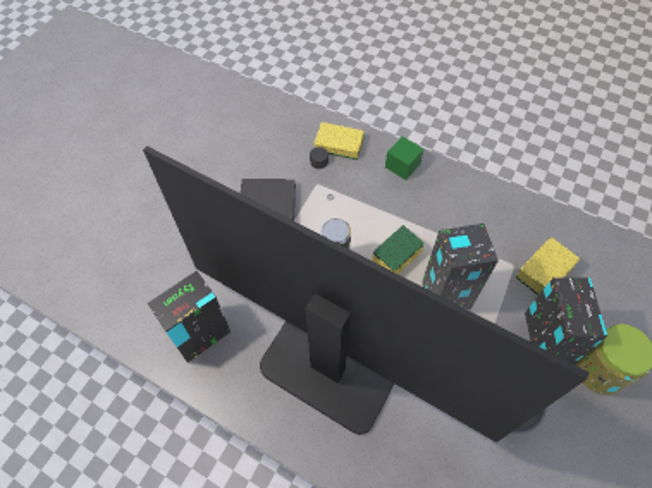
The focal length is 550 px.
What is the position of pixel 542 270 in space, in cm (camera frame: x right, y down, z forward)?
(40.1, 4.7, 104.7)

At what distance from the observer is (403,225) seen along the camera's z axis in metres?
1.09

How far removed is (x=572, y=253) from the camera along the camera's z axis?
106.4 centimetres

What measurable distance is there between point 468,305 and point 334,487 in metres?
0.38

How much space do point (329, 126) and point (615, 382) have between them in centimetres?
72.6

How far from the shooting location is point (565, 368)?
1.843 feet

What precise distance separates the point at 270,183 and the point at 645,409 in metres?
0.79

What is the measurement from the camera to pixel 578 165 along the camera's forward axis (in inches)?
84.21

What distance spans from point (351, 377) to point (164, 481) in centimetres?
92.2

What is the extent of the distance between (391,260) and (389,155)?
0.789 ft

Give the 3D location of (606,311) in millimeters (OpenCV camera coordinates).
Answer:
(515, 122, 1050)

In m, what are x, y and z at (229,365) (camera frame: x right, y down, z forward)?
(-0.170, 0.211, 1.003)

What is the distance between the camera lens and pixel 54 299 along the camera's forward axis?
3.481ft

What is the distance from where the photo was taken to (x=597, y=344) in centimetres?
91.5

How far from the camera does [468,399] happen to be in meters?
0.78

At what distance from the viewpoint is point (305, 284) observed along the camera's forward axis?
0.76 metres

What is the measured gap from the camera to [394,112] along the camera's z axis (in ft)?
7.45

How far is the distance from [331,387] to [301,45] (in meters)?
1.89
